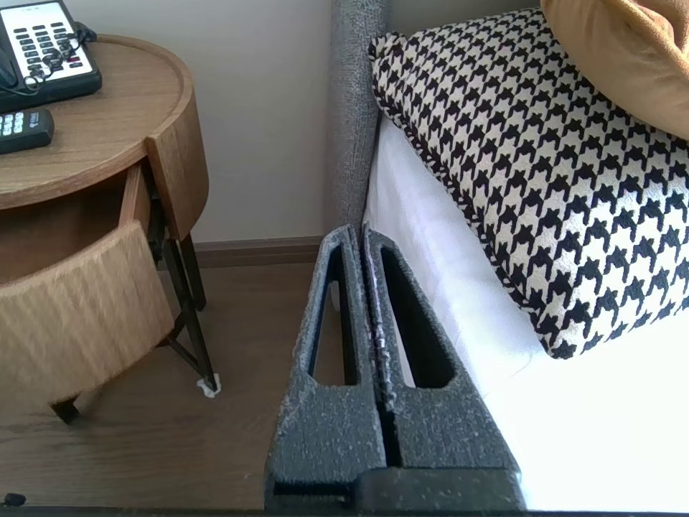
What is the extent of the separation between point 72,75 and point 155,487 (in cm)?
61.5

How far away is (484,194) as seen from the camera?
32.2cm

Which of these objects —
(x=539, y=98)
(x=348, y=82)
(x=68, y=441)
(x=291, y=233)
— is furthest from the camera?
(x=291, y=233)

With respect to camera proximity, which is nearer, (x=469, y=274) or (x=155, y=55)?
(x=469, y=274)

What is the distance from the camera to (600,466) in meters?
0.309

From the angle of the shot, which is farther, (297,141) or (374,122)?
(297,141)

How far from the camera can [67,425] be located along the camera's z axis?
771 millimetres

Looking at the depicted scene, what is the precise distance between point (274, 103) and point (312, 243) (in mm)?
353

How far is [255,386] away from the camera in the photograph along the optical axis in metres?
0.837

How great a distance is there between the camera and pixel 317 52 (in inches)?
29.33

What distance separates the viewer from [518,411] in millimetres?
324

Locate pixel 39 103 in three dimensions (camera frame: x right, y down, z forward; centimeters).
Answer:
(-31.4, -15.9, 44.8)

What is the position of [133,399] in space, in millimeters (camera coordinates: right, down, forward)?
(-385, 257, 808)

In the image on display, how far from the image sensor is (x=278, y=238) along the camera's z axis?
1051 millimetres

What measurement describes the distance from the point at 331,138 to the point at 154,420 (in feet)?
1.935

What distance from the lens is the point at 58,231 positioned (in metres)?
0.419

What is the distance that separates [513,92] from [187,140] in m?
0.294

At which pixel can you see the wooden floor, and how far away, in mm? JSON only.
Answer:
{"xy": [137, 444], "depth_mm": 754}
